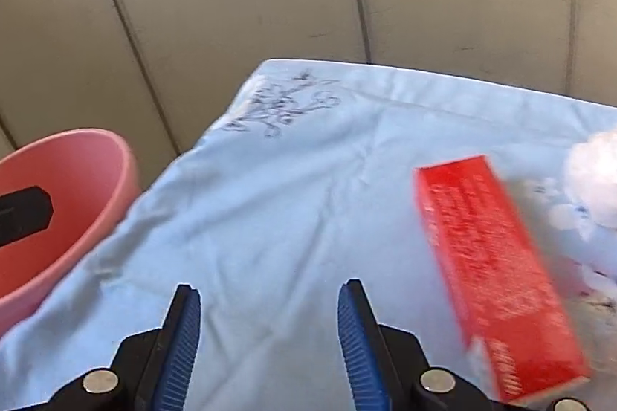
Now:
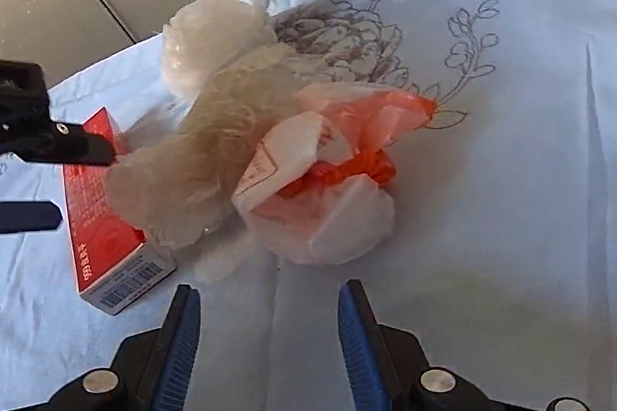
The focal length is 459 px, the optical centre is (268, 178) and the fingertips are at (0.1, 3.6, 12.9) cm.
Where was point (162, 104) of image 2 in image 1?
[526, 179]
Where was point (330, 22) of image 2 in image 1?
out of view
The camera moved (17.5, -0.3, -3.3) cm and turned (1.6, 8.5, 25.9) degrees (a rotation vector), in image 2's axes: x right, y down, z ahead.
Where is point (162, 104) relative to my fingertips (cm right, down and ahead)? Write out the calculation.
Same point in image 1: (526, 179)
Lens distortion: too large to triangulate
Estimated depth ≈ 29.6 cm
Right of the camera ≈ -7.0 cm
Down from the camera ≈ -4.9 cm
From the fingertips = (right, down, depth) - fingertips = (-7.0, -4.9, 29.6) - (0.1, 3.6, 12.9) = (-7.1, -8.5, 16.7) cm
Would the fingertips close on that exact spot? no
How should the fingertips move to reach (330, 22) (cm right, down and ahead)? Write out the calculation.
Same point in image 1: out of view, so can't triangulate
Estimated depth ≈ 25.8 cm
Right of the camera ≈ 3.7 cm
Down from the camera ≈ -9.2 cm
From the fingertips = (right, down, depth) - fingertips = (3.7, -9.2, 25.8) - (0.1, 3.6, 12.9) = (3.6, -12.8, 12.9) cm
Would the fingertips close on that exact spot? no
